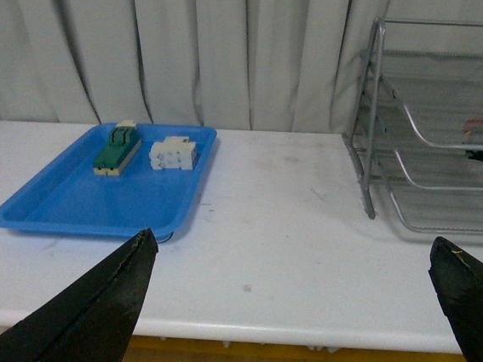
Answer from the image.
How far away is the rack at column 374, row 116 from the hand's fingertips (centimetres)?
44 centimetres
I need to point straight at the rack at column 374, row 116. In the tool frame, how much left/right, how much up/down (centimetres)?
16 centimetres right / 12 centimetres down
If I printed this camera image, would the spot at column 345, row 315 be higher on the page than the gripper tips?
no
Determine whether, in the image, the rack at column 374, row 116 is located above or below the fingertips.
above
